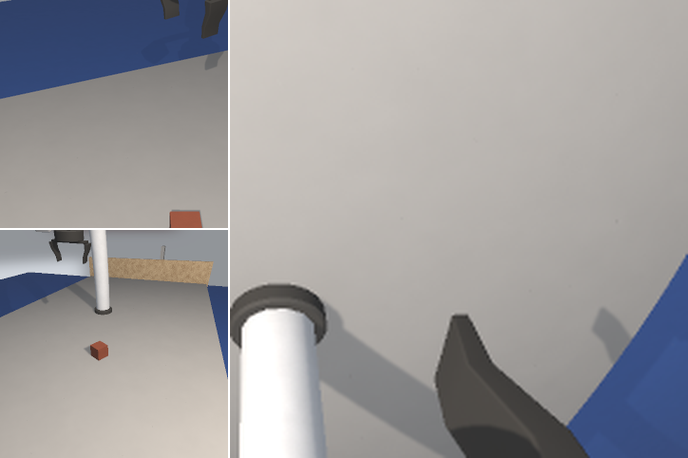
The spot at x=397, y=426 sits 724 millimetres from the camera.
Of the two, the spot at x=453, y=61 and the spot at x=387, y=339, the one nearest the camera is the spot at x=453, y=61.
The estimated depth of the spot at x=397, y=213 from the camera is 485 millimetres.
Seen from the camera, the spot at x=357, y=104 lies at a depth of 407 millimetres.
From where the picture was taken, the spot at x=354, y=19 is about 364 millimetres away.
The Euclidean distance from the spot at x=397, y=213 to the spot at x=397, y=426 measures 356 millimetres.
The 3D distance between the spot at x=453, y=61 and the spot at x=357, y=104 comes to 75 millimetres.
